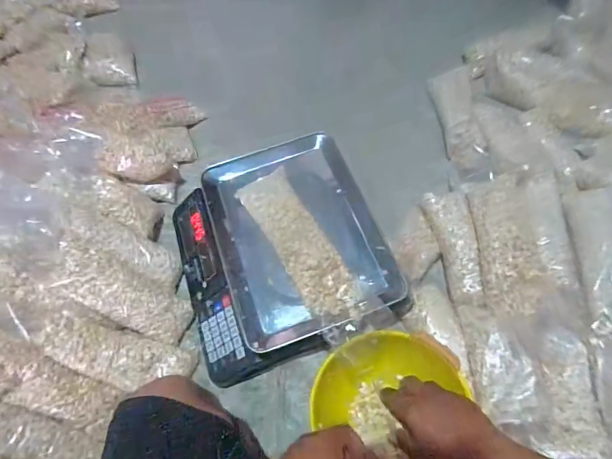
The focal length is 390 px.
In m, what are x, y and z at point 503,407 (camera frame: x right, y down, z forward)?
(0.266, 0.240, 0.523)

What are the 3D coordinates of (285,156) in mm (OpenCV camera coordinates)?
(-36, -130, 692)

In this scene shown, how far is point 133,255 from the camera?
0.66m

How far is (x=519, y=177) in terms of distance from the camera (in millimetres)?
665

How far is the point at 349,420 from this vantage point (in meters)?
0.58

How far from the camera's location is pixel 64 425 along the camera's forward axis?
1.833 feet

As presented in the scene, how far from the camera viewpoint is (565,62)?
2.988ft

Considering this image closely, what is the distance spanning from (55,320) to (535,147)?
85.3cm

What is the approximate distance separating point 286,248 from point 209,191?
189mm

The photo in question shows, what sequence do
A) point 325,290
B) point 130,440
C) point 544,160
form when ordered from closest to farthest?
1. point 130,440
2. point 325,290
3. point 544,160

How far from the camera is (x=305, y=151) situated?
68.9 centimetres

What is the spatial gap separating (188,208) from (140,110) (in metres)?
0.24

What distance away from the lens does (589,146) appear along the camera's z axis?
795 millimetres

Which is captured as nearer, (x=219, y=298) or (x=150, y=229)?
(x=219, y=298)

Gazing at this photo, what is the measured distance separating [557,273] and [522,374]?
157mm

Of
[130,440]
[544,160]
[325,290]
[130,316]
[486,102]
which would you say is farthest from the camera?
[486,102]

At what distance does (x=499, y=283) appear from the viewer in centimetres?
57.5

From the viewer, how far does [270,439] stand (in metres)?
0.59

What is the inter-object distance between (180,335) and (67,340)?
0.537 feet

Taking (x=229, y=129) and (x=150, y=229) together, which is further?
(x=229, y=129)

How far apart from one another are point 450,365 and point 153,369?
0.44 m

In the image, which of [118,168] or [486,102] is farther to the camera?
[486,102]

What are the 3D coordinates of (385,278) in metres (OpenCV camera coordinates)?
(0.117, 0.072, 0.571)
